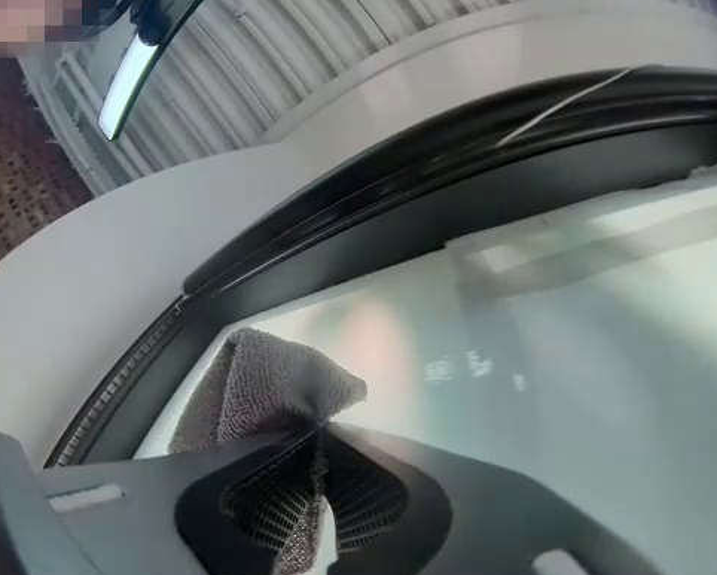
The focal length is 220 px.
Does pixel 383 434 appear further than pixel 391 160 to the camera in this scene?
No

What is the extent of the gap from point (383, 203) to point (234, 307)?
10.96 inches

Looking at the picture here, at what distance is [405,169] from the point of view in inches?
7.44

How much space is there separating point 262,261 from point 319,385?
0.697 feet

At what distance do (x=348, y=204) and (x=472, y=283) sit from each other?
0.438ft

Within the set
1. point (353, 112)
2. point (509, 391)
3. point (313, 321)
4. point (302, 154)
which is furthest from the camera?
point (302, 154)

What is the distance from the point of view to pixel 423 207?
20.3 centimetres

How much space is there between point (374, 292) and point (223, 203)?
0.582 meters

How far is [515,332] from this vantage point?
11.7 centimetres

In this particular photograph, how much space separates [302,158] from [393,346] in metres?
1.127

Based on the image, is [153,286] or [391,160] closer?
[391,160]

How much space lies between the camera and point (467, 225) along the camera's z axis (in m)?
0.207

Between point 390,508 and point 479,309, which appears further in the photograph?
point 479,309

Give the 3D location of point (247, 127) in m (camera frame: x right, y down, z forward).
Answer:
(-0.633, -0.998, 1.135)

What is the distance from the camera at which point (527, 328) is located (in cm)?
11.5

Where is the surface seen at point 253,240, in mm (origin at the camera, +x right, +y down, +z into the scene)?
(-132, -63, 266)

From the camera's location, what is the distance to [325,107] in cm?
87.9

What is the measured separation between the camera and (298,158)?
3.362ft

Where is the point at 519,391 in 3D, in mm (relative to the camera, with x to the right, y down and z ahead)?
(80, 47, 92)

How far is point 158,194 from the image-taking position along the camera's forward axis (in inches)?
15.27

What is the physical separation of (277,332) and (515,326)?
0.772 feet

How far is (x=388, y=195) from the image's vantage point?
0.655 ft

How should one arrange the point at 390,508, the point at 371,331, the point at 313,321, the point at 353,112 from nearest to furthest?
the point at 390,508 → the point at 371,331 → the point at 313,321 → the point at 353,112
